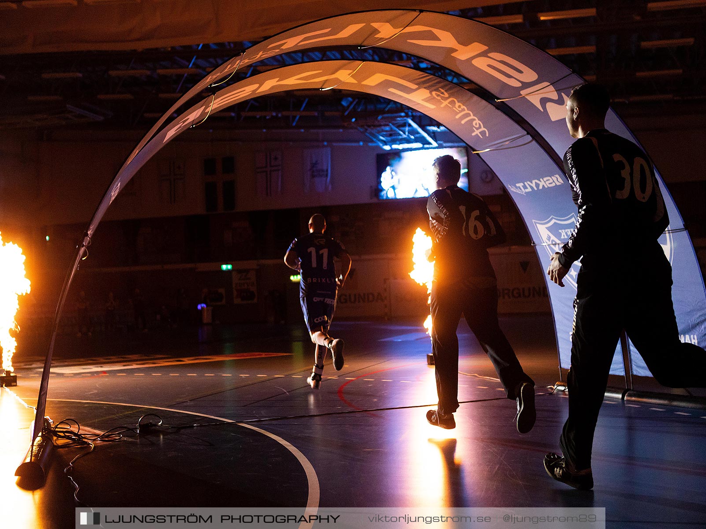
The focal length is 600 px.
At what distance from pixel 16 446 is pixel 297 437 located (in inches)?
85.0

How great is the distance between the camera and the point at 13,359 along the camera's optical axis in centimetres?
1243

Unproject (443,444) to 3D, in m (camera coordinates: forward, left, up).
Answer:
(4.29, -0.64, -1.27)

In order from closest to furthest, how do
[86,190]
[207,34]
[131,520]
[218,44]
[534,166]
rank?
1. [131,520]
2. [534,166]
3. [207,34]
4. [218,44]
5. [86,190]

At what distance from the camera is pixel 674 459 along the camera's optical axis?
3799mm

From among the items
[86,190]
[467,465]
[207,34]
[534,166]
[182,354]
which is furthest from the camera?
[86,190]

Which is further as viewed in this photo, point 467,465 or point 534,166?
point 534,166

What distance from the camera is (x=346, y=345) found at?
1410cm

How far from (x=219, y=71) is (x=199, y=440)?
2941 millimetres

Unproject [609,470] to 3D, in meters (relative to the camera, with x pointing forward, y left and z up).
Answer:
(3.59, -1.51, -1.22)

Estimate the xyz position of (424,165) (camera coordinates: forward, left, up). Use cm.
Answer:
(2867, -339, 472)

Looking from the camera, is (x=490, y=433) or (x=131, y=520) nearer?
(x=131, y=520)

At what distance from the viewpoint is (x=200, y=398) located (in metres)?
6.75

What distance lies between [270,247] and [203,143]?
20.9ft

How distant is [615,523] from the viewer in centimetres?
272

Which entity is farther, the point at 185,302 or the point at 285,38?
the point at 185,302

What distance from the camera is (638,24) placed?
53.0 ft

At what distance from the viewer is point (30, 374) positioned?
31.7ft

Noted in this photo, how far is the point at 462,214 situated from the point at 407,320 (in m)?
21.5

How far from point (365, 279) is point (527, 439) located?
2521 centimetres

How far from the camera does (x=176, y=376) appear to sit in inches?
353

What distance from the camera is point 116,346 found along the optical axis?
16.5 metres

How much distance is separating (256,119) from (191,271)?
29.9 feet
